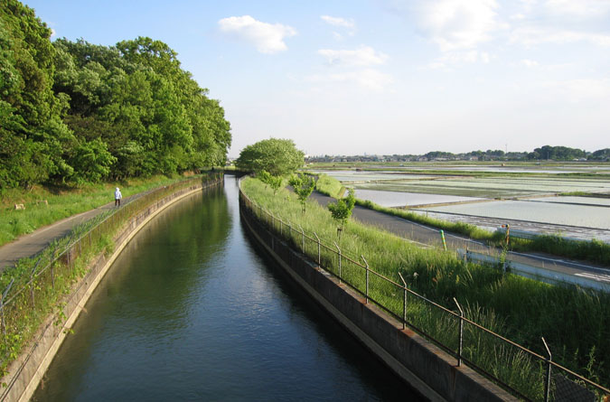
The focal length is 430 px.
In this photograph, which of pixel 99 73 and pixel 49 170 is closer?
pixel 49 170

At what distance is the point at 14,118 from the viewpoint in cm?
2695

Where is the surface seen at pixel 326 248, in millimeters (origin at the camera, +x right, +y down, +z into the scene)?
(813, 1795, 16172)

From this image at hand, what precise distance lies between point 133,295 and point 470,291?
12480mm

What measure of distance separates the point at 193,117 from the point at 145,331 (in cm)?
6266

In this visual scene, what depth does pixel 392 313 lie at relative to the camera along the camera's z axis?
10648 mm

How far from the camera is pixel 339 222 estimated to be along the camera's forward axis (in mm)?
25531

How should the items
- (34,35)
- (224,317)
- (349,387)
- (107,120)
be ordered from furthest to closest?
(107,120), (34,35), (224,317), (349,387)

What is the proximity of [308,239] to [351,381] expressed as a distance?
8.34 metres

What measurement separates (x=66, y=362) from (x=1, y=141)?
19645mm

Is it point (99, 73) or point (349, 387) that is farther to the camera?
point (99, 73)

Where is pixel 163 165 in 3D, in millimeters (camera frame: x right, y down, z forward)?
(-18591, -4618, 56531)

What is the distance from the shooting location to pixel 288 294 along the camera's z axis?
690 inches

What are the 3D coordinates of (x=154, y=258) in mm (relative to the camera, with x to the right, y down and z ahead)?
(-8101, 3123, 23297)

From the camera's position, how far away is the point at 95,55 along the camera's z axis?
57656 mm

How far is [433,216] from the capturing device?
36.5 metres

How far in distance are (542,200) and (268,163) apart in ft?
140

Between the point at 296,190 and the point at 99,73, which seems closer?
the point at 296,190

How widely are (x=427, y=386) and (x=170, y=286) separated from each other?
482 inches

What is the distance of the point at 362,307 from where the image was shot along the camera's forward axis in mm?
11938

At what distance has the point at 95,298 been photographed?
658 inches

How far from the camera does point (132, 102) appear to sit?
50.8 m

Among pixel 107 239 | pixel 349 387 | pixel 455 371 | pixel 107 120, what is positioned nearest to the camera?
pixel 455 371
